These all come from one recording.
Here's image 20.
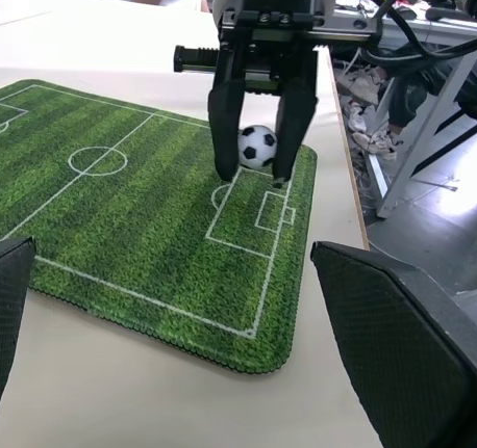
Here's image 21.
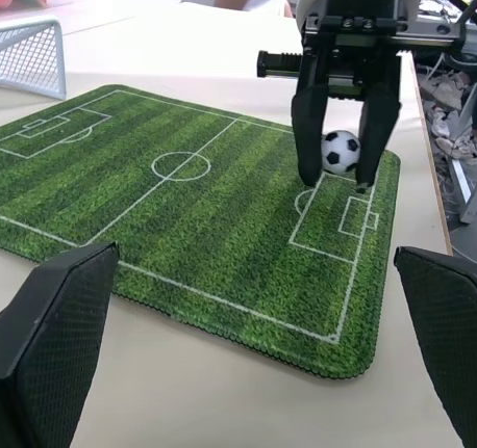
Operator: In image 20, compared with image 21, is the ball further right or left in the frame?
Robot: Left.
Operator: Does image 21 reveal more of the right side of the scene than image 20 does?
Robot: No.
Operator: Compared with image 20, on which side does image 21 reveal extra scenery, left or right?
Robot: Left.
